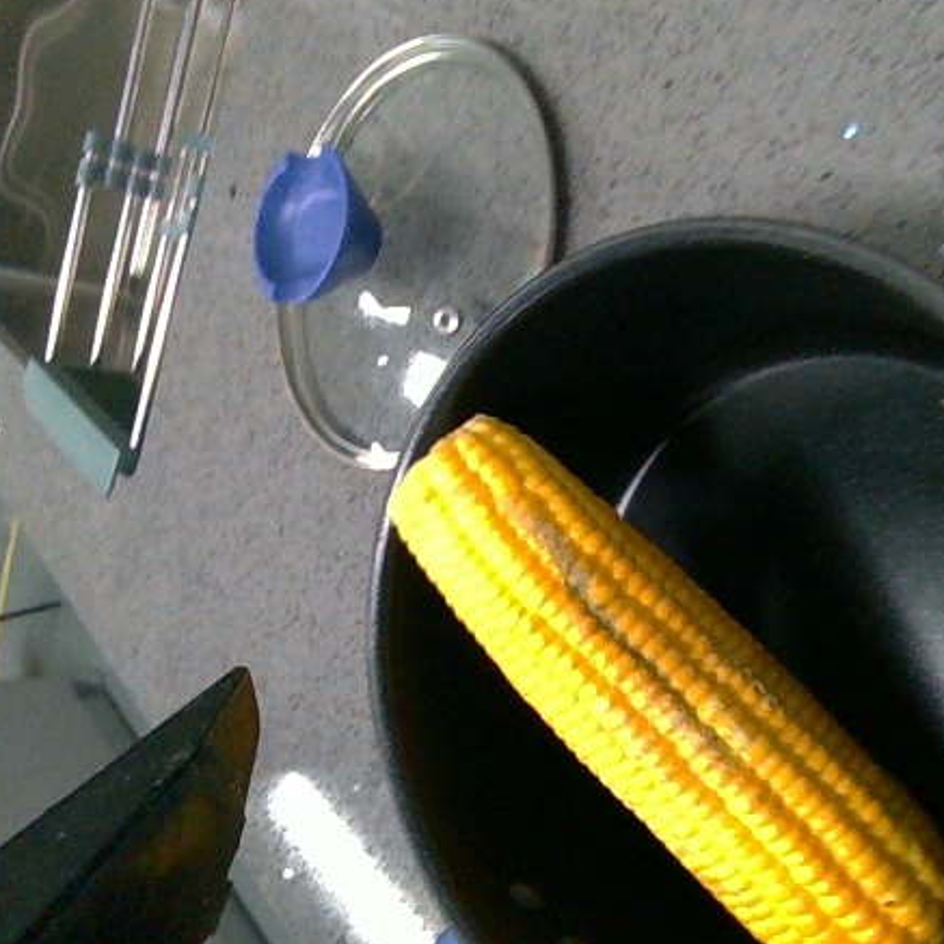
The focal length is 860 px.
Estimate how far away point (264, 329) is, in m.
0.426
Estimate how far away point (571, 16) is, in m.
0.296
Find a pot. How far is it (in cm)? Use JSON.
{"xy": [841, 452], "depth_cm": 21.9}
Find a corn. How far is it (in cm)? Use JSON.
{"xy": [817, 852], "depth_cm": 17.1}
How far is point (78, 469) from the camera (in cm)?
58.6
